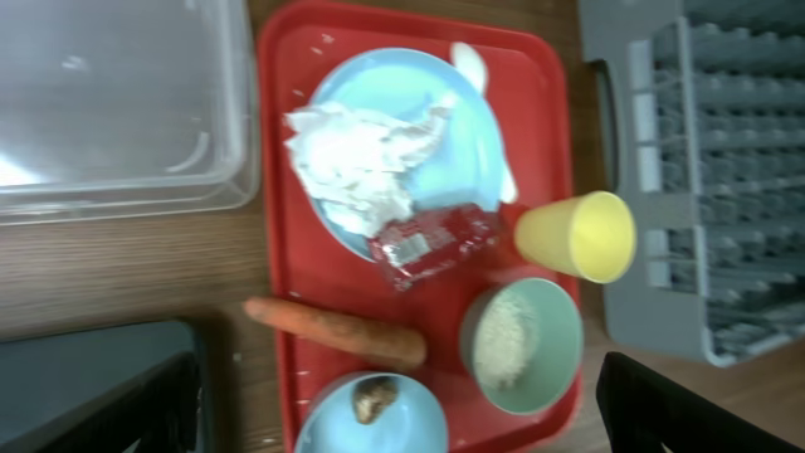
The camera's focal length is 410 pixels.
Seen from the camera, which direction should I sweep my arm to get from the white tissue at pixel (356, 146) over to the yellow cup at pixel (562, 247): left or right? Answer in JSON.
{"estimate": "right"}
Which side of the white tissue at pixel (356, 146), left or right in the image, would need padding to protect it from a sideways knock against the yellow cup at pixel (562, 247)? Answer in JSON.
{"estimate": "right"}
